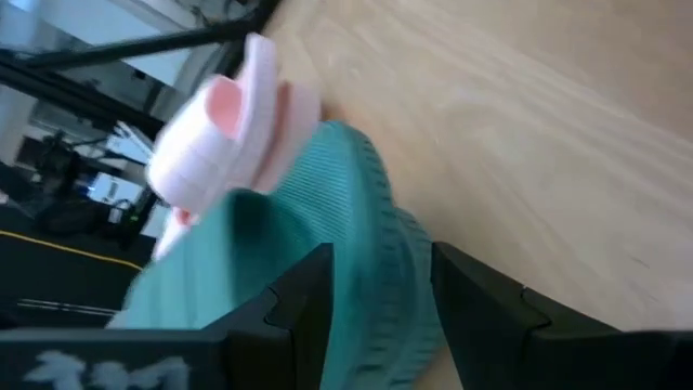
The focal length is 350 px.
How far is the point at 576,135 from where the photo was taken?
0.131 metres

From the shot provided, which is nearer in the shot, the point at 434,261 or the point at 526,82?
the point at 434,261

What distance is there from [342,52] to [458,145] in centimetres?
17.5

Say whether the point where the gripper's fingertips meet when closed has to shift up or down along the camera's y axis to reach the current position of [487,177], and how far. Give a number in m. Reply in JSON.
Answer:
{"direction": "up", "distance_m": 0.028}

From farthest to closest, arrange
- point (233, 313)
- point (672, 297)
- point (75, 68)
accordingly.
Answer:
point (75, 68) → point (672, 297) → point (233, 313)

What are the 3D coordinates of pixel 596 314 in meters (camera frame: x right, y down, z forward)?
(0.077, 0.036, 0.108)

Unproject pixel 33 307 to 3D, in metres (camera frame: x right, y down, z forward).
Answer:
(-1.628, 0.560, 1.783)

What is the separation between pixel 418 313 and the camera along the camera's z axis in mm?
118

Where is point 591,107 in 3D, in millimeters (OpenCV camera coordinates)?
(92, -34, 130)

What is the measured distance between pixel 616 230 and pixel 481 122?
0.076 metres

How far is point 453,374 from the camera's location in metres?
0.134

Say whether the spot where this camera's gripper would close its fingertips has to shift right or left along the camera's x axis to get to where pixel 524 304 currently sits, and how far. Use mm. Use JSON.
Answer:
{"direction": "right", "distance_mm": 23}

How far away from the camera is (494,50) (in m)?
0.176

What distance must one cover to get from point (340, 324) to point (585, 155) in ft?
0.347

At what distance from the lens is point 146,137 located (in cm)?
54.6

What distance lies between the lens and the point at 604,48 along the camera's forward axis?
13.4 cm

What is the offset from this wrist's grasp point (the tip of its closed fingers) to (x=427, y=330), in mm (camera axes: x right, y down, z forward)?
(17, 29, 15)

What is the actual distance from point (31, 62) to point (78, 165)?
157.80 inches

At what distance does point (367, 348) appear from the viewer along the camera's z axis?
4.08 inches

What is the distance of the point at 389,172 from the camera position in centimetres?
20.5

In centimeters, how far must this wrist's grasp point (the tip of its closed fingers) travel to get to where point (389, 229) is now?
0.9

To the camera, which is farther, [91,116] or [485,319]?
[91,116]

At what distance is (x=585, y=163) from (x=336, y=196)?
3.58 inches

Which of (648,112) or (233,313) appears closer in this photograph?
(233,313)

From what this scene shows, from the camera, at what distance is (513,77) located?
162 millimetres

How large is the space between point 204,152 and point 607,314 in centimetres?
22.2

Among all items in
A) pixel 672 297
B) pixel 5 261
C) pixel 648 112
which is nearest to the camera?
pixel 672 297
